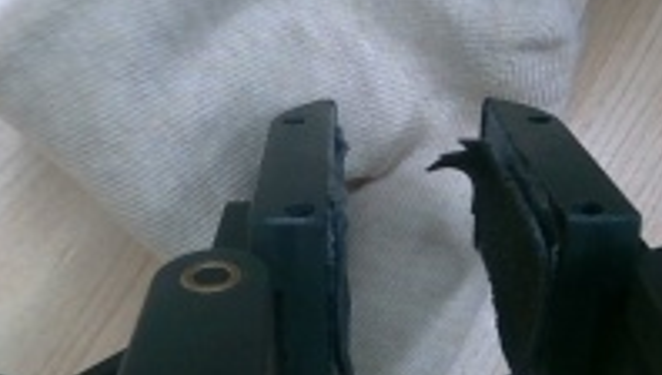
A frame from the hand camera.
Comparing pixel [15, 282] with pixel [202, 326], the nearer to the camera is pixel [202, 326].
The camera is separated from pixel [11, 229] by 4.9 in.
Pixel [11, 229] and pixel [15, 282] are 0.4 in apart.
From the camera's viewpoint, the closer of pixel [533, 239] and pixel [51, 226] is pixel [533, 239].
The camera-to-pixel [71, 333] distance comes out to 4.9 in.
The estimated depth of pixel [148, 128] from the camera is 3.6 in.
